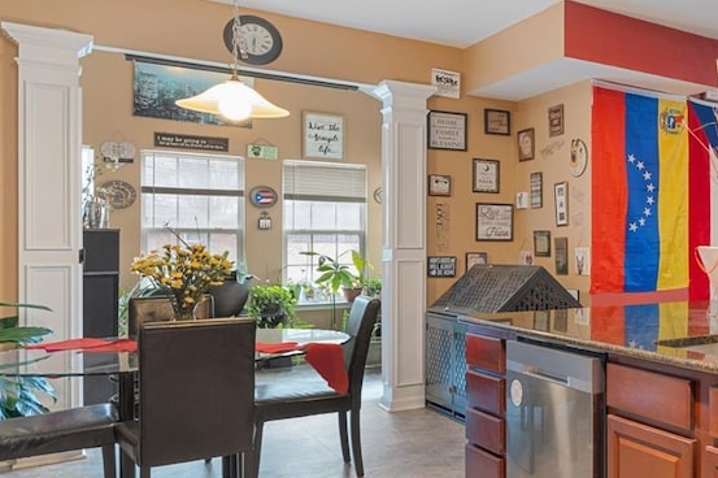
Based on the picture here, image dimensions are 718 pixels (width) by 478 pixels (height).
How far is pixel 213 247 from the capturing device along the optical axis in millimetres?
6595

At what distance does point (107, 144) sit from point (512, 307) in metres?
4.43

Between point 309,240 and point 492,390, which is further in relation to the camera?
point 309,240

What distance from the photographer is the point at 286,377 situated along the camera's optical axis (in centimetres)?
543

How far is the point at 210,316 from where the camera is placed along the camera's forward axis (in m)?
3.29

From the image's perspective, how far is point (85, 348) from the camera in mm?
2809

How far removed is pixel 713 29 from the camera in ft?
13.5

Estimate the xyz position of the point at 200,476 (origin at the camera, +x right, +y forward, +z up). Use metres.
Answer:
(-0.85, 3.13, -1.28)

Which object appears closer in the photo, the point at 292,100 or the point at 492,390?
the point at 492,390

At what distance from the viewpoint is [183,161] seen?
637cm

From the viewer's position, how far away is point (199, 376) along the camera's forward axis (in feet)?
7.43

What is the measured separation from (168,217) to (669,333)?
5.44 meters

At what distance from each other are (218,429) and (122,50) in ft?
8.11

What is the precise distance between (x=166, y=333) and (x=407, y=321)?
8.01 feet

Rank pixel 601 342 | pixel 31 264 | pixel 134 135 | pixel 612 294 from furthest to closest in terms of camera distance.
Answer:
1. pixel 134 135
2. pixel 612 294
3. pixel 31 264
4. pixel 601 342

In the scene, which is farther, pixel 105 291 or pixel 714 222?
pixel 714 222

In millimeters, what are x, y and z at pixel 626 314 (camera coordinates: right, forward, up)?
(1156, 2468, -328)

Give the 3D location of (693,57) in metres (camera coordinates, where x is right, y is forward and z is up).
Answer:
(2.47, 4.21, 1.34)

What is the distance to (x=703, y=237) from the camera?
4538 mm

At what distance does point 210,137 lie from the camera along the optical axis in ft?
20.8

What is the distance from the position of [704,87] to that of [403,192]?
7.86ft

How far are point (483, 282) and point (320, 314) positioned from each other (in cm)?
296

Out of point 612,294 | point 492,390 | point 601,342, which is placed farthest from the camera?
point 612,294
